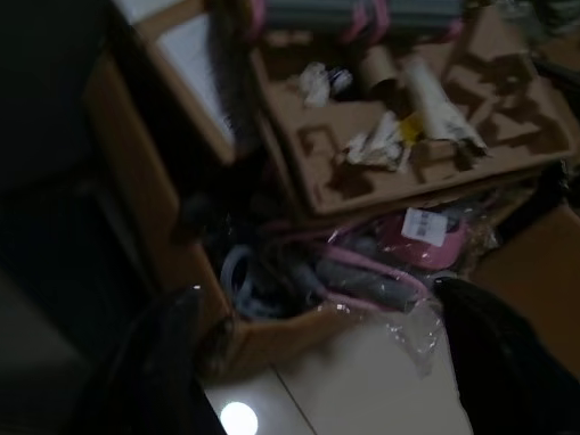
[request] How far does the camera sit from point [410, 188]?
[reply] 34.8 centimeters
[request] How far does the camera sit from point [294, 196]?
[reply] 32.4 centimeters
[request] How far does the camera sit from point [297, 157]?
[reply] 31.5 centimeters
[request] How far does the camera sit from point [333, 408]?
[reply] 70.8 centimeters
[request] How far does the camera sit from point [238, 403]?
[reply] 68.7 centimeters
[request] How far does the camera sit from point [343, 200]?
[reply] 33.0 centimeters
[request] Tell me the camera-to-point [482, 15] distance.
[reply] 43.3 centimeters
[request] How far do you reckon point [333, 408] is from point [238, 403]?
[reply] 14.5 centimeters
